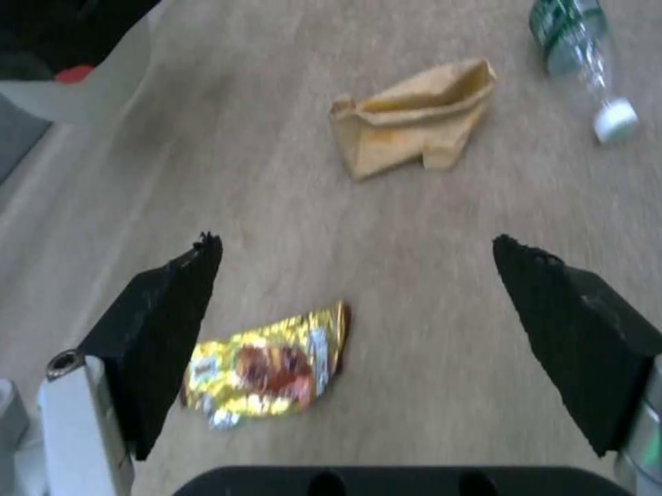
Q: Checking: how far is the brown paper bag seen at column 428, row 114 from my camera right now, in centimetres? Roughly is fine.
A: ~38 centimetres
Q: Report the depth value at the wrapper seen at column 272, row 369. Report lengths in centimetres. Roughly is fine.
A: ~36 centimetres
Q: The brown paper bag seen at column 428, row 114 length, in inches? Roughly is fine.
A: ~7 inches
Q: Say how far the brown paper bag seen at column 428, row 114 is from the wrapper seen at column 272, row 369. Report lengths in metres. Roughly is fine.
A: ~0.28 metres
